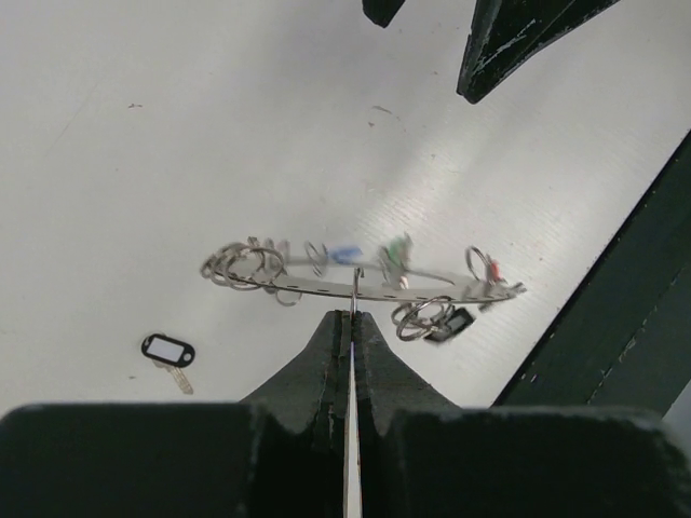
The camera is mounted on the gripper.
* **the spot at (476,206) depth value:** 0.410 meters
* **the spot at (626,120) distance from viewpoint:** 0.406 meters
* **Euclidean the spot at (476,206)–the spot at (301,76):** 0.190 meters
